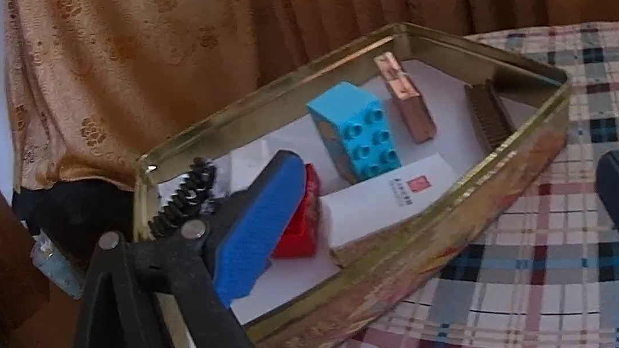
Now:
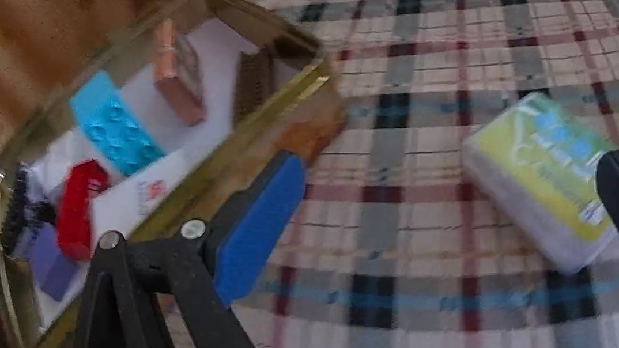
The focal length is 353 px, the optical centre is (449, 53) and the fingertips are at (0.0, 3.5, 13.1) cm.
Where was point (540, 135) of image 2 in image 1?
out of view
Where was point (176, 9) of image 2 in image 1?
[379, 46]
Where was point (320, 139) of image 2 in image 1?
[553, 151]
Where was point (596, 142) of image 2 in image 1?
out of view
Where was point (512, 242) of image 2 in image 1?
out of view
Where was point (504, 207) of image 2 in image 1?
out of view
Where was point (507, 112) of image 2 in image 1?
out of view
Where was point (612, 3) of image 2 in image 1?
out of view
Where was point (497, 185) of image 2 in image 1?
out of view
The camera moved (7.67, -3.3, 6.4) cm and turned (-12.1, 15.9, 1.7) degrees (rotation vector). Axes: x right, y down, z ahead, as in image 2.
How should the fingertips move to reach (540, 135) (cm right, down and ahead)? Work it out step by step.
Match in image 1: out of view, so can't triangulate
Depth by eye ~ 15.2 cm
Right of the camera ~ 4.1 cm
Down from the camera ~ 3.7 cm
From the fingertips = (right, down, depth) - fingertips = (4.1, 3.7, 15.2) - (0.0, 3.5, 13.1) = (4.1, 0.2, 2.1) cm
Between the fingers? no
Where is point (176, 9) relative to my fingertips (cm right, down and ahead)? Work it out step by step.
Match in image 1: (379, 46)
Lens distortion: too large to triangulate
Depth by eye ~ 23.7 cm
Right of the camera ~ -23.7 cm
Down from the camera ~ -3.8 cm
From the fingertips = (right, down, depth) - fingertips = (-23.7, -3.8, 23.7) - (0.0, 3.5, 13.1) = (-23.7, -7.3, 10.6) cm
Between the fingers? no
